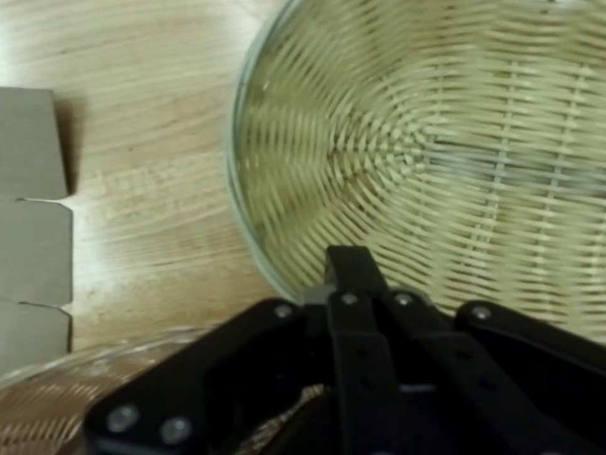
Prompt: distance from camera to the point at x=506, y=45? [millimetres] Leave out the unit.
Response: 194

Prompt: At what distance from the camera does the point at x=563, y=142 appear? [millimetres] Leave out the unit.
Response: 204

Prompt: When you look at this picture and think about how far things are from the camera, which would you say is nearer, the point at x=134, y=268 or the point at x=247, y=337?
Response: point at x=247, y=337

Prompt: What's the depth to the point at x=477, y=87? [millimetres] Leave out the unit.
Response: 201

